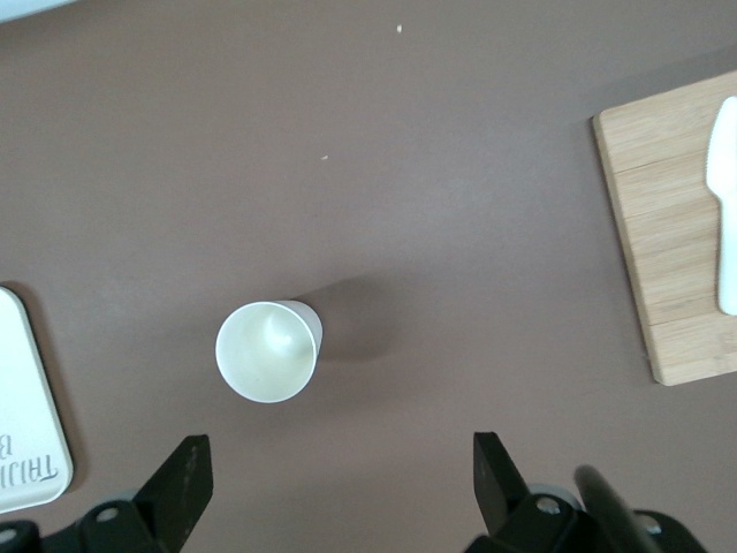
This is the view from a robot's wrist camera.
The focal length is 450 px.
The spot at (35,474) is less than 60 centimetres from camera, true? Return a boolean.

true

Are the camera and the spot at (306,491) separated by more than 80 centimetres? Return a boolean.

false

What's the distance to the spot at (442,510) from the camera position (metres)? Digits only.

0.414

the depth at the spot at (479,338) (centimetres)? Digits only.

39.8

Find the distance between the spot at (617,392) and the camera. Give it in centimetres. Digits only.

39.2

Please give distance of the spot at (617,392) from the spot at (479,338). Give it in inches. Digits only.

5.2

